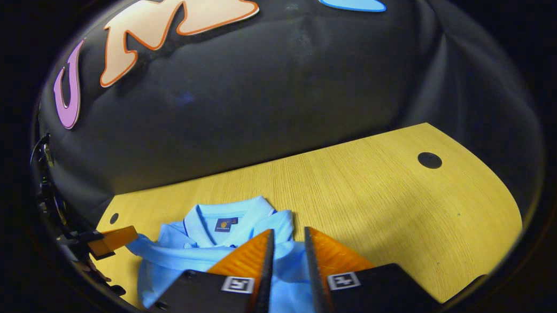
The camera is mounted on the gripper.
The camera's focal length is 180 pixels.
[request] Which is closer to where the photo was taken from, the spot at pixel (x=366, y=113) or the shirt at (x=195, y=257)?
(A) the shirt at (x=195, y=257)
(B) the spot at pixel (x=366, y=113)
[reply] A
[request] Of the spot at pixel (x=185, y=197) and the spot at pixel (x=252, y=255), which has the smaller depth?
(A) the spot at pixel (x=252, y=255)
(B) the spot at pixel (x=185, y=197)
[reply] A
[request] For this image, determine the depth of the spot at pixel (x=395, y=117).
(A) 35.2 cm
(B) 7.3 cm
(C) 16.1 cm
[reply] A
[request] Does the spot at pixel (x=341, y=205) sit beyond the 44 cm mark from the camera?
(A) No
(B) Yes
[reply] A
